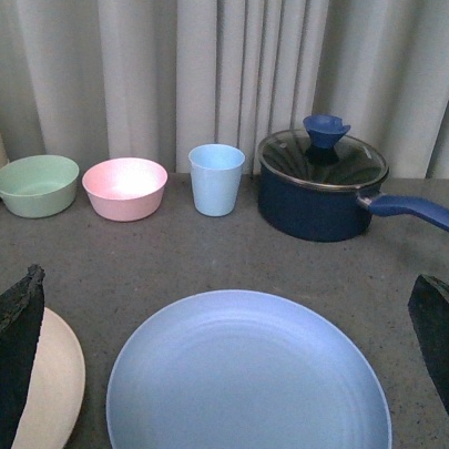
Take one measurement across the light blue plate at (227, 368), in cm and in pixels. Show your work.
Real size ≈ 21.8 cm
Edge pixels: (113, 369), (371, 369)
Size in pixels = 371 - 113 = 258 px
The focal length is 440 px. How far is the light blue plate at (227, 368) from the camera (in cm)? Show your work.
Depth = focal length × real size / size in pixels = 440 × 21.8 / 258 = 37.2 cm
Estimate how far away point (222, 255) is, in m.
0.544
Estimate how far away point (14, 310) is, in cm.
8.4
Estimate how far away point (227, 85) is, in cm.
63.4
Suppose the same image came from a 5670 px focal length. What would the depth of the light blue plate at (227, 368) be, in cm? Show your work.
Depth = focal length × real size / size in pixels = 5670 × 21.8 / 258 = 479.1 cm
